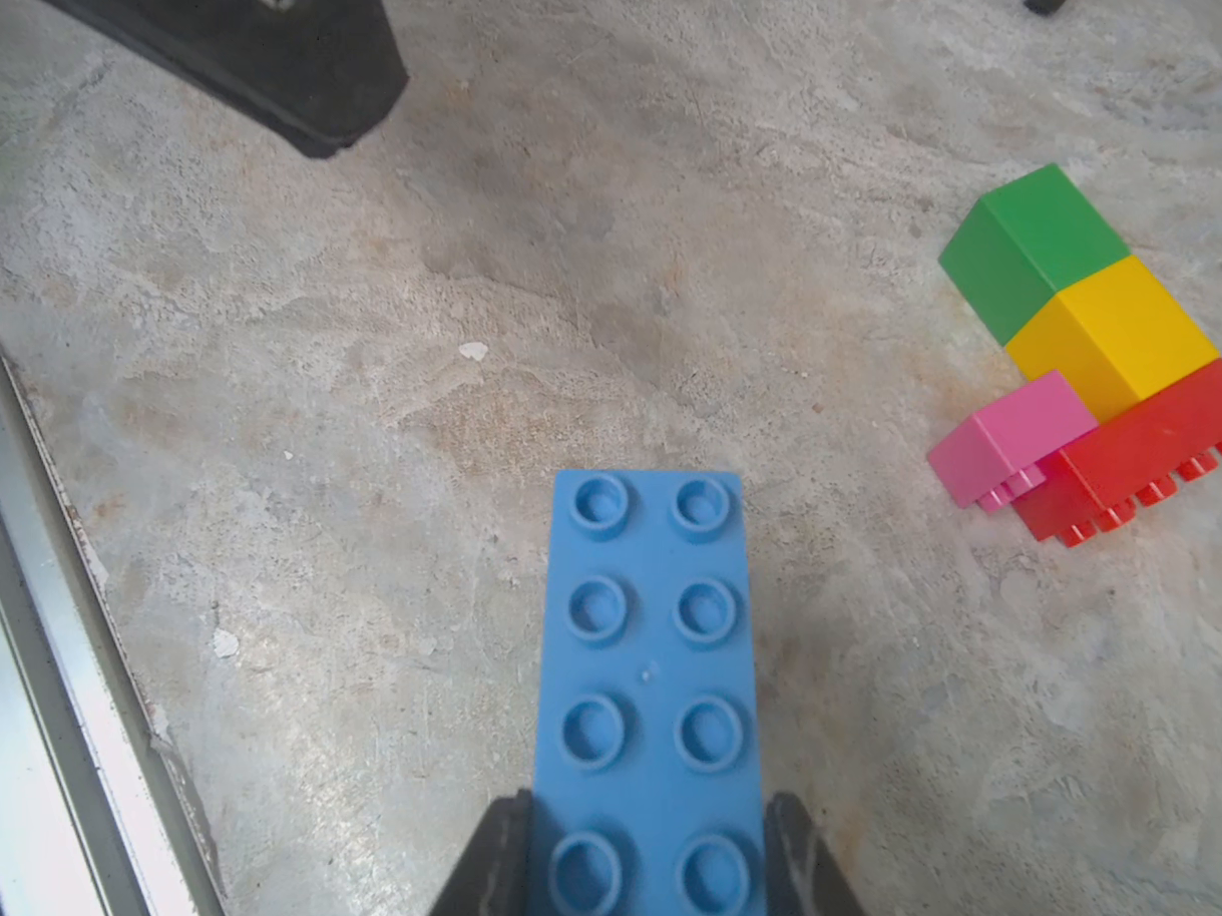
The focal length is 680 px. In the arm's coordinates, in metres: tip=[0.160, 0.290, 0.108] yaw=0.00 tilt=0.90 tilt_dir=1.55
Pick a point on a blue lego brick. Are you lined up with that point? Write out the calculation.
Blue lego brick: at (644, 858)
Where the gripper would land if lowered vertically: (645, 822)
Offset right in the image ≈ -0.001 m
Offset up in the image ≈ -0.004 m
Image right, in the arm's axes = (cos(yaw), sin(yaw)) = (cos(0.00), sin(0.00)) = (1.000, 0.000)
Image up, in the arm's axes = (-sin(yaw), cos(yaw)) = (0.000, 1.000)
Move = offset right · image right + offset up · image up = -0.001 · (1.000, 0.000) + (-0.004) · (0.000, 1.000) = (-0.001, -0.004) m
Target = tip + move = (0.160, 0.290) + (-0.001, -0.004) = (0.159, 0.286) m
Length of the move = √((-0.001)² + (-0.004)²) = 0.004 m
Lined up (within 0.02 m)? 0.004 < 0.02, so yes
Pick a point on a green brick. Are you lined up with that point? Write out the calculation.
Green brick: at (1032, 244)
Where the gripper would land if lowered vertically: (645, 822)
Offset right in the image ≈ 0.124 m
Offset up in the image ≈ 0.150 m
Image right, in the arm's axes = (cos(yaw), sin(yaw)) = (cos(0.00), sin(0.00)) = (1.000, 0.000)
Image up, in the arm's axes = (-sin(yaw), cos(yaw)) = (0.000, 1.000)
Move = offset right · image right + offset up · image up = 0.124 · (1.000, 0.000) + 0.150 · (0.000, 1.000) = (0.124, 0.150) m
Target = tip + move = (0.160, 0.290) + (0.124, 0.150) = (0.284, 0.440) m
Length of the move = √(0.124² + 0.150²) = 0.195 m
Lined up (within 0.02 m)? 0.195 ≥ 0.02, so no
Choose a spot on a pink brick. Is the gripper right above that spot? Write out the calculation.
Pink brick: at (984, 461)
Where the gripper would land if lowered vertically: (645, 822)
Offset right in the image ≈ 0.101 m
Offset up in the image ≈ 0.084 m
Image right, in the arm's axes = (cos(yaw), sin(yaw)) = (cos(0.00), sin(0.00)) = (1.000, 0.000)
Image up, in the arm's axes = (-sin(yaw), cos(yaw)) = (0.000, 1.000)
Move = offset right · image right + offset up · image up = 0.101 · (1.000, 0.000) + 0.084 · (0.000, 1.000) = (0.101, 0.084) m
Target = tip + move = (0.160, 0.290) + (0.101, 0.084) = (0.261, 0.374) m
Length of the move = √(0.101² + 0.084²) = 0.131 m
Lined up (within 0.02 m)? 0.131 ≥ 0.02, so no
